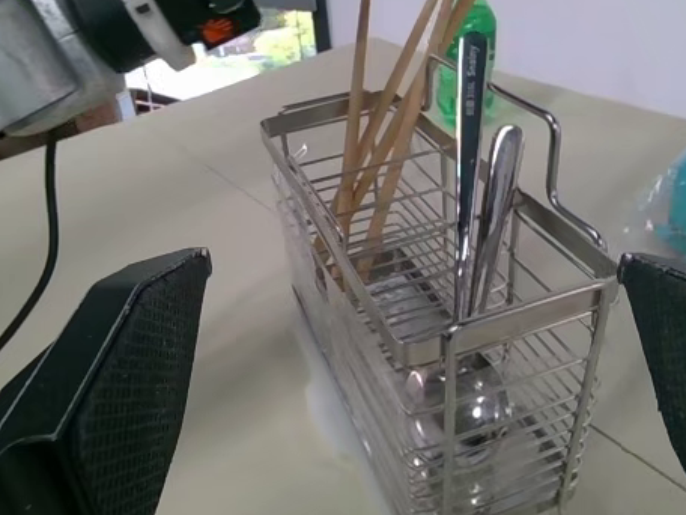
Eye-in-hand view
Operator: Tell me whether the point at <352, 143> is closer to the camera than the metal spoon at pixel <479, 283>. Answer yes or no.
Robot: No.
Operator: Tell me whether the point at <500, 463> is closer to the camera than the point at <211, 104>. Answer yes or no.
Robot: Yes.
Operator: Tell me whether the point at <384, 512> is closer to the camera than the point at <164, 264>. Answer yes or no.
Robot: No.
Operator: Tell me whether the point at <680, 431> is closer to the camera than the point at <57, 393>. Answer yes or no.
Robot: No.
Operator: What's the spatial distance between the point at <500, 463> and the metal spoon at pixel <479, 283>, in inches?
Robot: Roughly 2.9 in.
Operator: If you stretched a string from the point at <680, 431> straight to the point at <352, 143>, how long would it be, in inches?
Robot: Roughly 10.3 in.
